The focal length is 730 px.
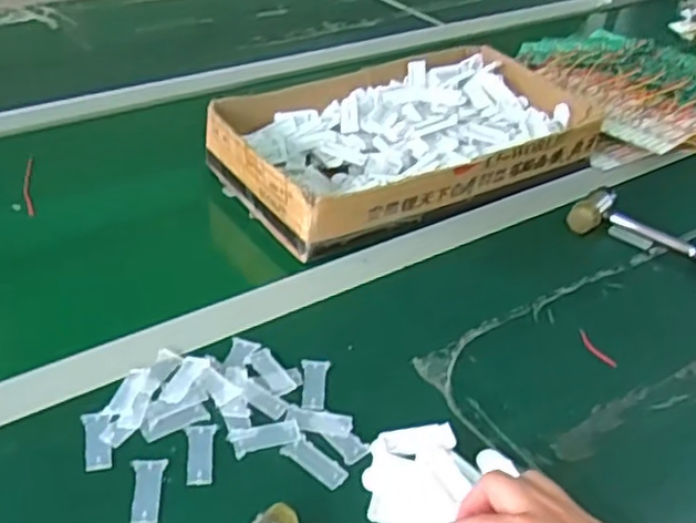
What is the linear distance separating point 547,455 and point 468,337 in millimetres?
124

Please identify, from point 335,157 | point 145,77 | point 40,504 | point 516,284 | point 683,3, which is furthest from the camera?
point 683,3

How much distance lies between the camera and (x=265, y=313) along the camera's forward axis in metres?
0.631

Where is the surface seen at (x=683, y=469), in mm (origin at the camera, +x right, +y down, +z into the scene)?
(245, 152, 550)

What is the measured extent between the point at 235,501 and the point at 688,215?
73.9cm

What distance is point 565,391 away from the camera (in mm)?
591

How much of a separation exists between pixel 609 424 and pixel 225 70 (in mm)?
730

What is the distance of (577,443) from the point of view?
0.551 m

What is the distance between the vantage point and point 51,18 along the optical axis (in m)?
1.162

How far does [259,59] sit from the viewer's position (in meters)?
1.091

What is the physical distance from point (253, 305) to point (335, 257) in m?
0.105

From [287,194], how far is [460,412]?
25.7 centimetres

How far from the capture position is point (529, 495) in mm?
422

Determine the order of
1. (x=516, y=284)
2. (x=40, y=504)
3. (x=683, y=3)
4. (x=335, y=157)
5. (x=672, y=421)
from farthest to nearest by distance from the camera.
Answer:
(x=683, y=3)
(x=335, y=157)
(x=516, y=284)
(x=672, y=421)
(x=40, y=504)

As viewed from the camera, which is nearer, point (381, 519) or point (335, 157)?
point (381, 519)

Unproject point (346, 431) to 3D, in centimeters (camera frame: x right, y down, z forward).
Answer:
(-0.1, 12.4, 53.7)

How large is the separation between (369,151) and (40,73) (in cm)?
51.1

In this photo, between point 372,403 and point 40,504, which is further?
point 372,403

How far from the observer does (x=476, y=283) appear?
69.4 cm

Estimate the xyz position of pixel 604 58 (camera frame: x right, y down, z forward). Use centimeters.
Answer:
(35.3, -28.0, 103.0)

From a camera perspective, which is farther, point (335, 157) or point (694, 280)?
point (335, 157)

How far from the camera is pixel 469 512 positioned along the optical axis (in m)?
0.450

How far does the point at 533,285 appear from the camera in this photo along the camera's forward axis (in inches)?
27.50
